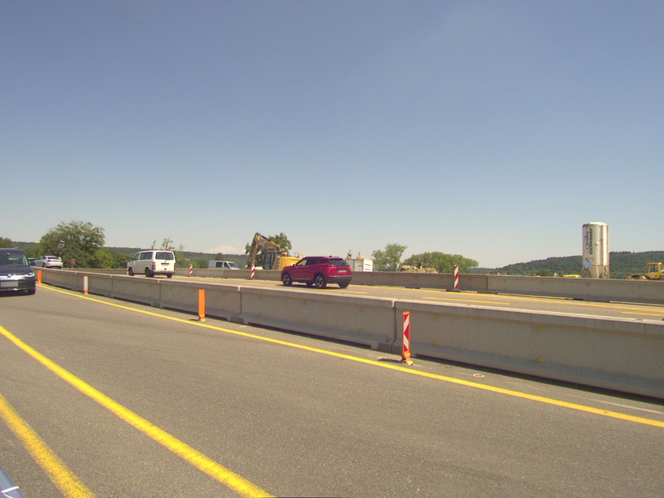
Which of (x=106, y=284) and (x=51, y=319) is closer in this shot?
(x=51, y=319)

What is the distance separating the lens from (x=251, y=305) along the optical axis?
8.83 m

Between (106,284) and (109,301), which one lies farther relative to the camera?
(106,284)

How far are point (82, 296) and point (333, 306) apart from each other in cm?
1237

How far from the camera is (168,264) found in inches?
1127

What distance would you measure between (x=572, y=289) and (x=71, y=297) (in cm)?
1857

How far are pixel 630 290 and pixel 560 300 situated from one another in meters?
2.07

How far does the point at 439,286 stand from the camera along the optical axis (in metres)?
20.1

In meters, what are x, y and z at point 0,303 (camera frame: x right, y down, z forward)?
(-10.88, 1.73, 12.87)

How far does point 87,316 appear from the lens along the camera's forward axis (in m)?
10.1

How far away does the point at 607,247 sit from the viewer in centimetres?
5319

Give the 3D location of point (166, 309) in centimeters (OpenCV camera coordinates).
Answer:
(-473, 167, 1152)

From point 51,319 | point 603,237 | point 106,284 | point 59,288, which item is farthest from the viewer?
point 603,237

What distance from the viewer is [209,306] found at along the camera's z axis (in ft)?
32.4

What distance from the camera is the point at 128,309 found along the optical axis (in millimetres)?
11339

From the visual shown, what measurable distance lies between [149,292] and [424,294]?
11.3m

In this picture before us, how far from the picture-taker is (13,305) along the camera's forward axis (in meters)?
12.3

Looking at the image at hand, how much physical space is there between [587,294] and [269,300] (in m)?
12.7

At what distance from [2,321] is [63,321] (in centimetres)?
148

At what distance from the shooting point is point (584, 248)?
5418cm

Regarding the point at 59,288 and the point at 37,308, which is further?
the point at 59,288

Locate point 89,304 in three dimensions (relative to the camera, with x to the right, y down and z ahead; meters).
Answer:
(-7.61, 1.70, 12.50)

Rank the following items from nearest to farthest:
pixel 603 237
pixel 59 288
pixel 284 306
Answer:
pixel 284 306
pixel 59 288
pixel 603 237
